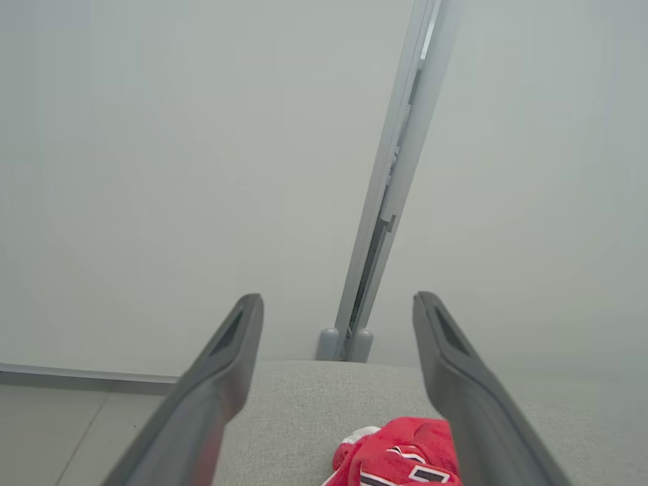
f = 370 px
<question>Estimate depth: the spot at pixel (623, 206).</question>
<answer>about 0.627 metres</answer>
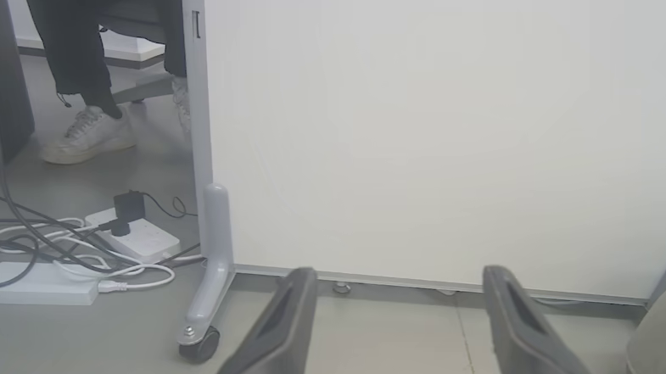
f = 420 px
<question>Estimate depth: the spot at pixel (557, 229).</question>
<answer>about 0.723 metres</answer>
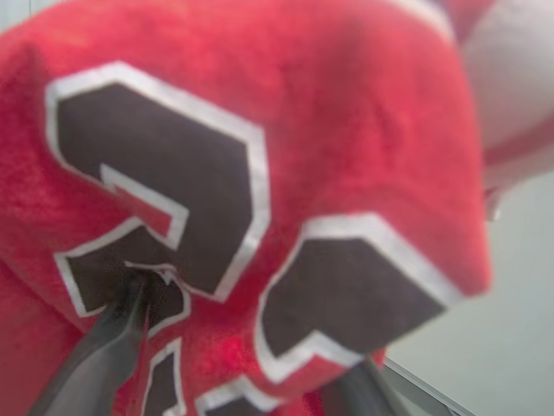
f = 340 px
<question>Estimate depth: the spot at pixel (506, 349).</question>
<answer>about 0.618 metres</answer>
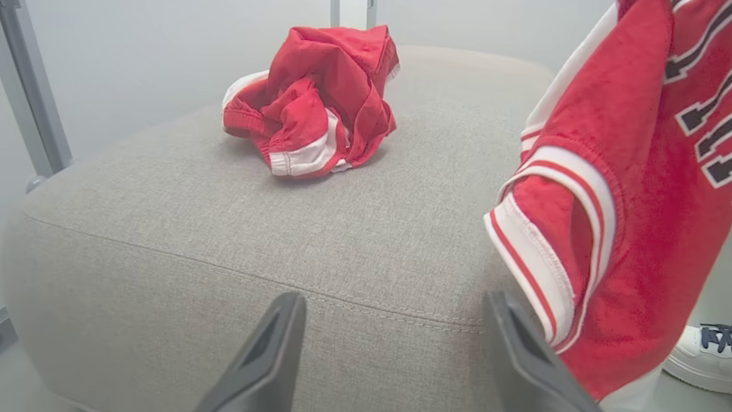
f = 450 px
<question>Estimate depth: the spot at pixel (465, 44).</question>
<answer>about 1.209 metres</answer>
